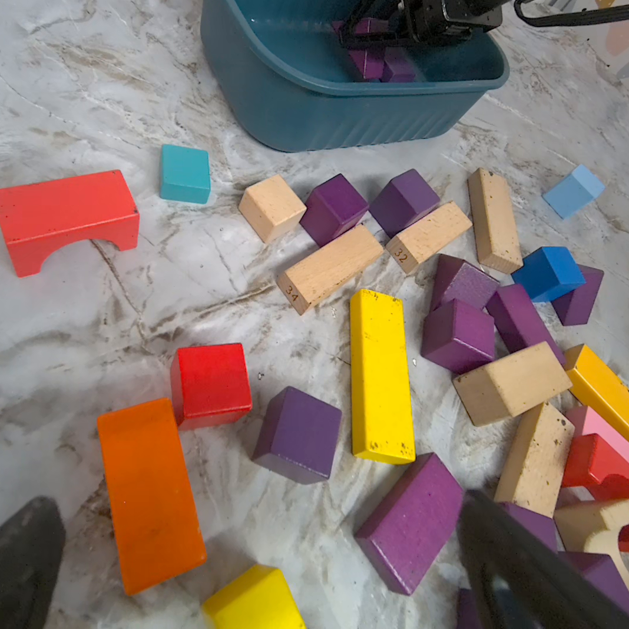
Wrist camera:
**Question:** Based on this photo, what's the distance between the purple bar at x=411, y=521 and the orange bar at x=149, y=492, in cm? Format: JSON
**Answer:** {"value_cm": 12.3}

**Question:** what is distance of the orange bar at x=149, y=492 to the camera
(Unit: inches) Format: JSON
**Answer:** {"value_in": 5.8}

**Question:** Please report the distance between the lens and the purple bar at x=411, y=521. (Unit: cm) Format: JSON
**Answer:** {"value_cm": 18.7}

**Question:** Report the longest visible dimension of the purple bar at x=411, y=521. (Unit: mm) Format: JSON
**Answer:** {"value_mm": 58}

